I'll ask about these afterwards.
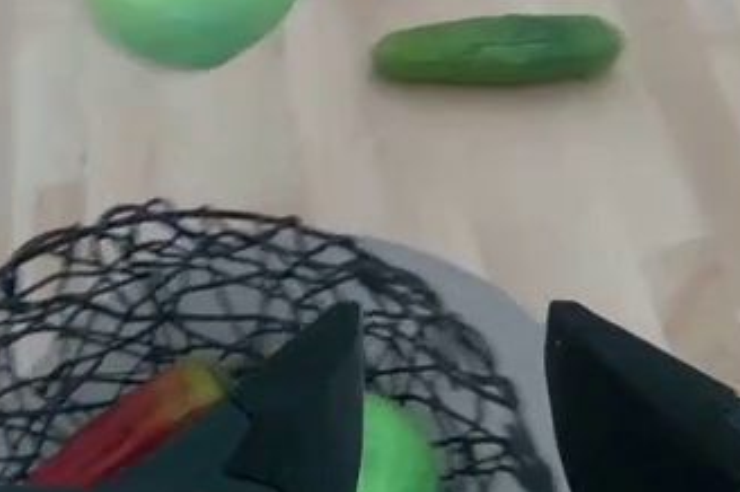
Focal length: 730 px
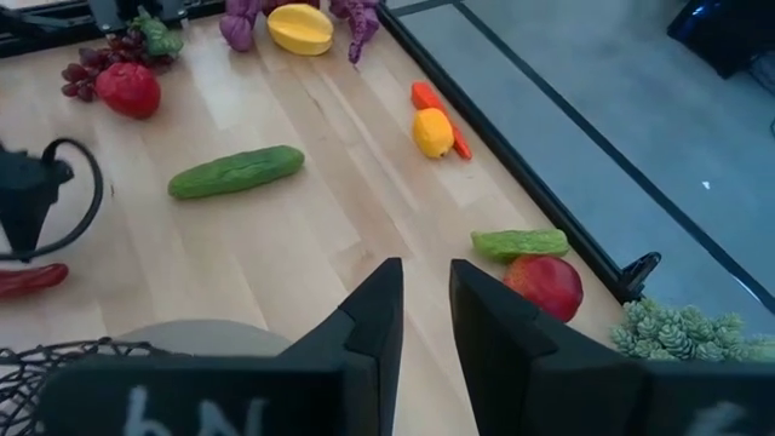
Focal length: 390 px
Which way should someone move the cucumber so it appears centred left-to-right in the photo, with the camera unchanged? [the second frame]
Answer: right
